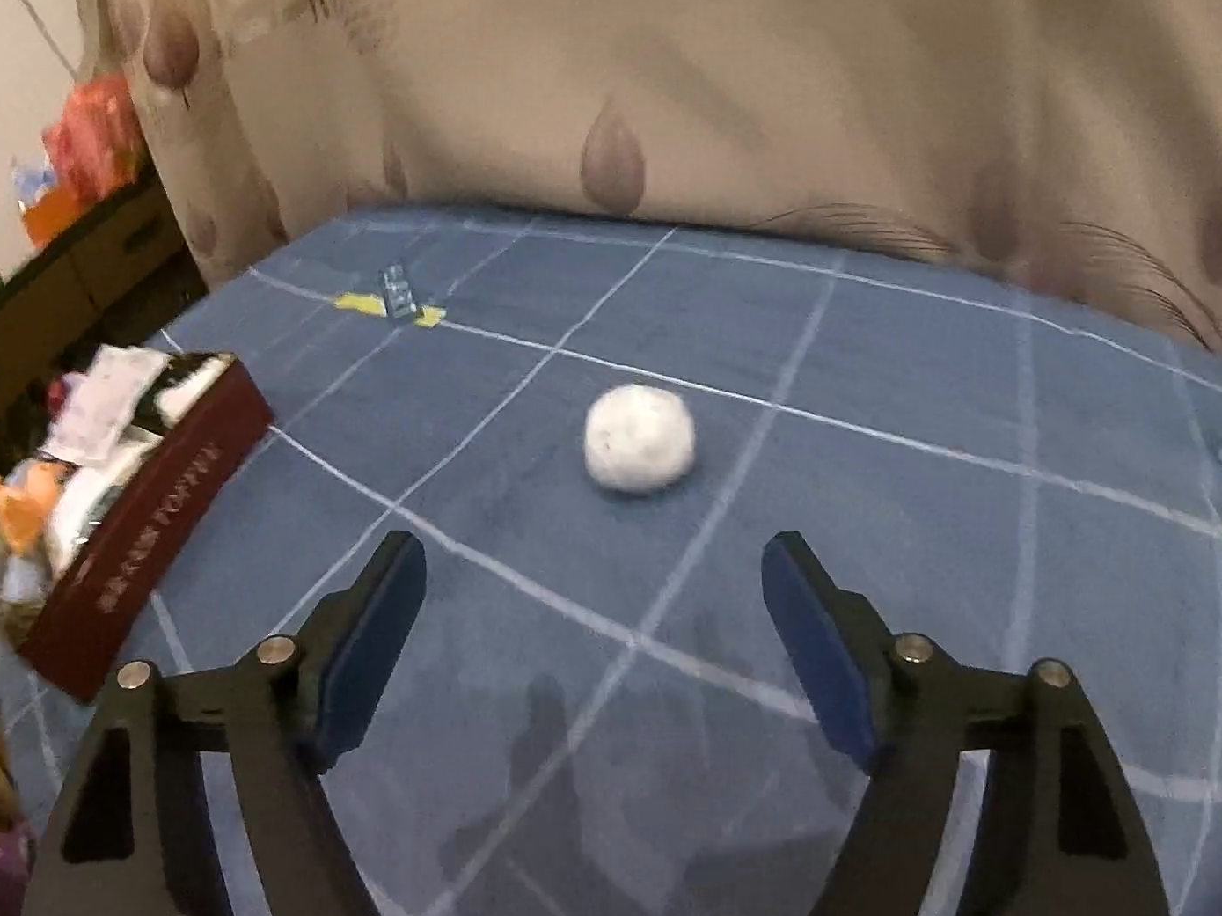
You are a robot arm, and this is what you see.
I'm about to grab the white cotton ball at [641, 440]. How wide is it? Tell me briefly.
=> About 0.043 meters.
For this image, determine the depth of the beige leaf-print curtain at [772, 61]. Tell me briefly.
=> Estimated at 0.274 meters.
